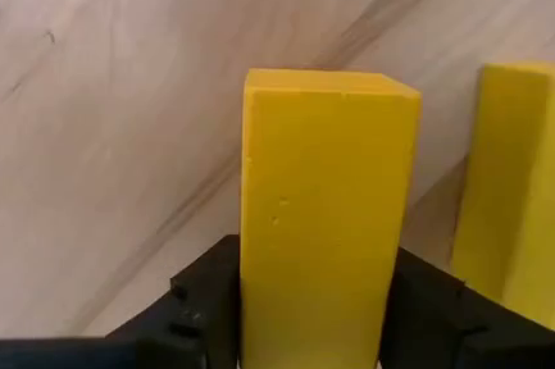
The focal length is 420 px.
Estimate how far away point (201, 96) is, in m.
0.10
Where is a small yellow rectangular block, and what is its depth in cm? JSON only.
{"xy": [331, 121], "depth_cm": 6.7}
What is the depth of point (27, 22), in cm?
9.0
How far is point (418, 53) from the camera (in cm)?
9.7
